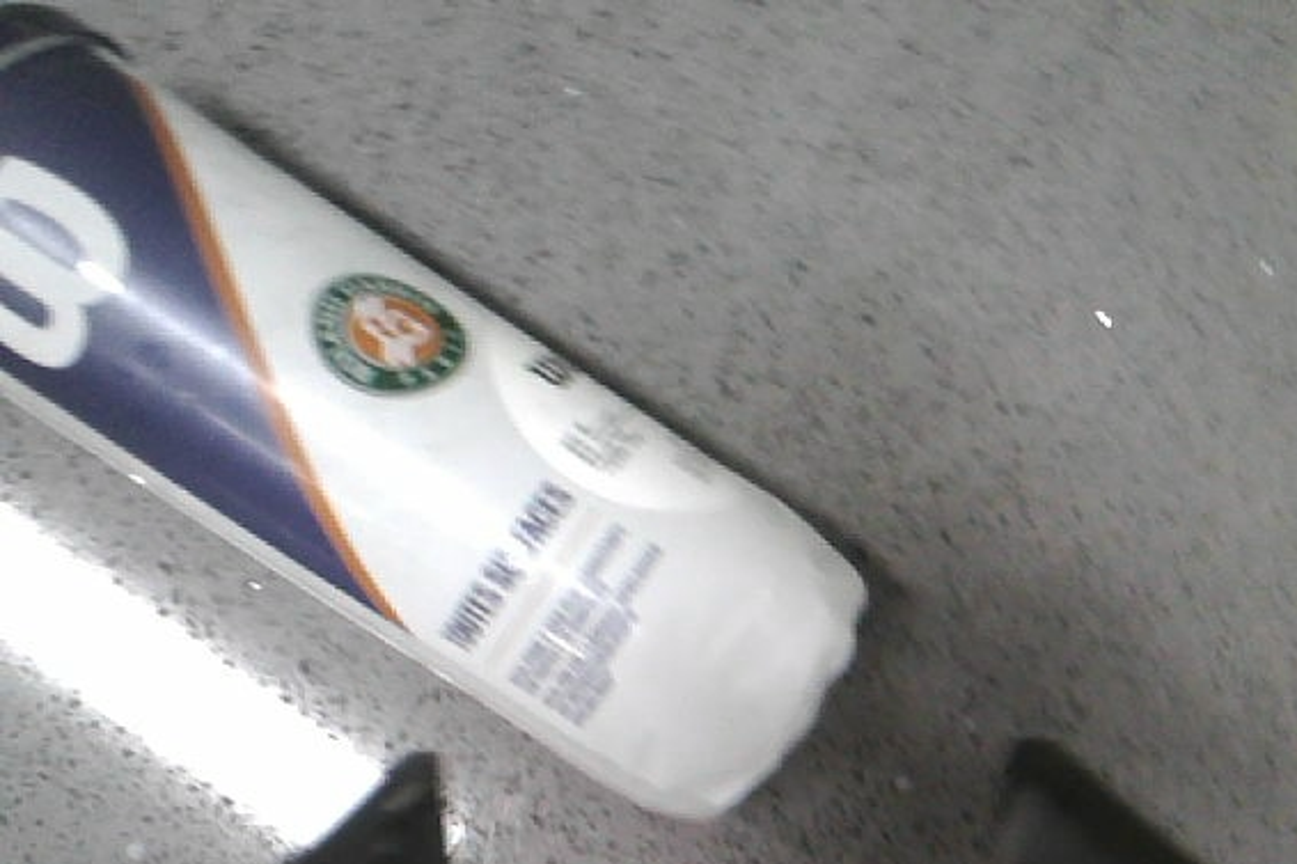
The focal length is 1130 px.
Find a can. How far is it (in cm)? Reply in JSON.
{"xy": [221, 333], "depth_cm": 21.0}
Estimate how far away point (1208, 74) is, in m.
0.334
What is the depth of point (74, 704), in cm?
27.1
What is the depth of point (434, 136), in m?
0.297
